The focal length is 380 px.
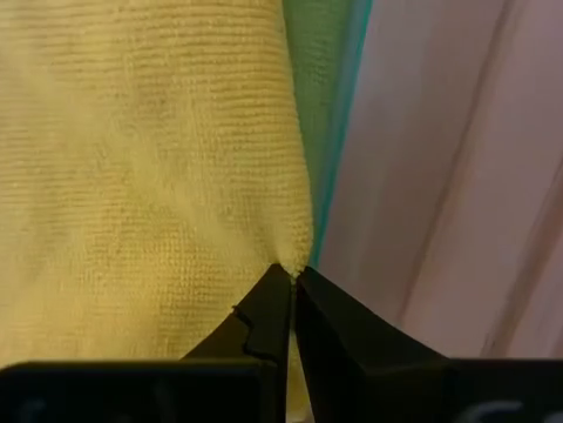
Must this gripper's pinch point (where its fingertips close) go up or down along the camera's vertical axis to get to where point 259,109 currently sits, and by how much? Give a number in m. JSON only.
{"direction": "up", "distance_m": 0.053}

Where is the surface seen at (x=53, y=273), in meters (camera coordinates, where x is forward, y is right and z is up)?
(0.153, -0.096, -0.026)

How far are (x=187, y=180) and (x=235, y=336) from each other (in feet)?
0.272

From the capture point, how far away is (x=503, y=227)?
202 mm

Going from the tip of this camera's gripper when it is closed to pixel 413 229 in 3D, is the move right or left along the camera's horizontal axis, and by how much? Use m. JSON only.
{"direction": "right", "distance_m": 0.063}

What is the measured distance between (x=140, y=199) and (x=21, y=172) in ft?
0.163

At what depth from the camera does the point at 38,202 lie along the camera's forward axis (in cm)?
14.8

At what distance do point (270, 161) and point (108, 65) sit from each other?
6.6 cm

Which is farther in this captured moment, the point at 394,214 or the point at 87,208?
the point at 394,214

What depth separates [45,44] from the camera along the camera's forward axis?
0.128 metres

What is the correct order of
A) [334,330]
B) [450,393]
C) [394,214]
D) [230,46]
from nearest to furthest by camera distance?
1. [450,393]
2. [334,330]
3. [230,46]
4. [394,214]

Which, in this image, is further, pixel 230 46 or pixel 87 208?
pixel 87 208

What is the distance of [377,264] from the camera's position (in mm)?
198

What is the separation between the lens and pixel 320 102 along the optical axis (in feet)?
0.553

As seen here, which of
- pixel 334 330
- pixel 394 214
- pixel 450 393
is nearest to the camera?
pixel 450 393

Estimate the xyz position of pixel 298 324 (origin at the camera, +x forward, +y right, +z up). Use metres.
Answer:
(0.092, 0.004, -0.027)

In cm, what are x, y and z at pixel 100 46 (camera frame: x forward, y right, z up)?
(12.6, -6.2, 5.6)

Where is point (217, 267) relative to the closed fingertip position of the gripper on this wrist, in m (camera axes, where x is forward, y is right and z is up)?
(0.027, -0.026, 0.000)

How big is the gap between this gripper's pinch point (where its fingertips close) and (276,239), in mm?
17

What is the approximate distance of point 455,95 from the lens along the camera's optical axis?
0.587ft

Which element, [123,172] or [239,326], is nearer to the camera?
[239,326]

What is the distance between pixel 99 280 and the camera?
0.495ft

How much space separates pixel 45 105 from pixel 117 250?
0.203 feet

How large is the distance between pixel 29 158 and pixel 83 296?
0.196 ft

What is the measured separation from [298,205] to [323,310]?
0.047 m

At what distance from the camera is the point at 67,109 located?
137mm

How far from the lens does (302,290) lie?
0.089 m
